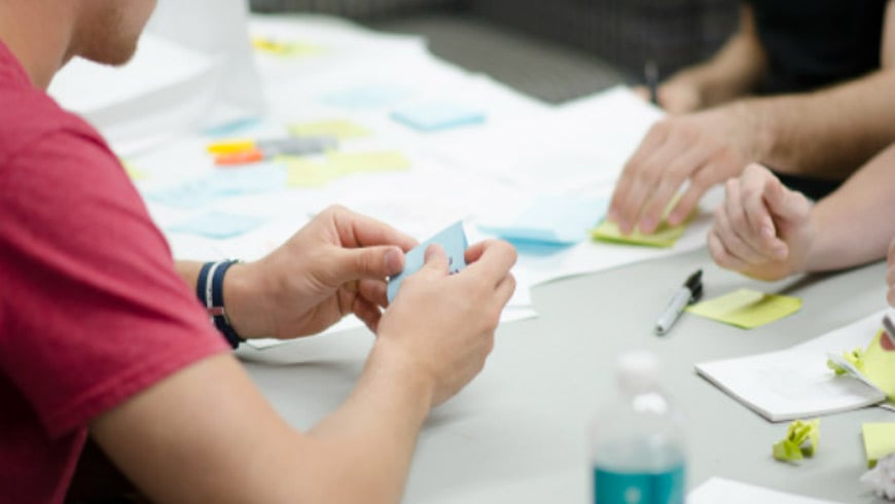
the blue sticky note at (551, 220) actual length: 0.1 m.
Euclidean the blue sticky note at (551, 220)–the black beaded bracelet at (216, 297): 0.3 m.
